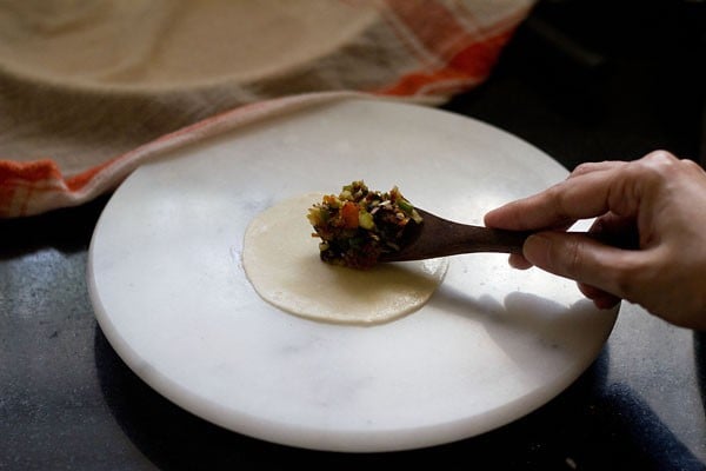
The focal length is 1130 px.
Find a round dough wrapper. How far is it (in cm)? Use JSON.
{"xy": [327, 283], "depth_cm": 52.5}
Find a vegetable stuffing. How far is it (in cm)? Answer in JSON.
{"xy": [360, 224], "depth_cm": 52.0}
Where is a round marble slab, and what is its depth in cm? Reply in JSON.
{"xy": [332, 364], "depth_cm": 48.4}
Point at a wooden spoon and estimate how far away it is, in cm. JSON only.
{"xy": [453, 239], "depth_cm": 52.0}
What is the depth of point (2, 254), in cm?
57.6
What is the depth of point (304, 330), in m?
0.50
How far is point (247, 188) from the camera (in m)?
0.59
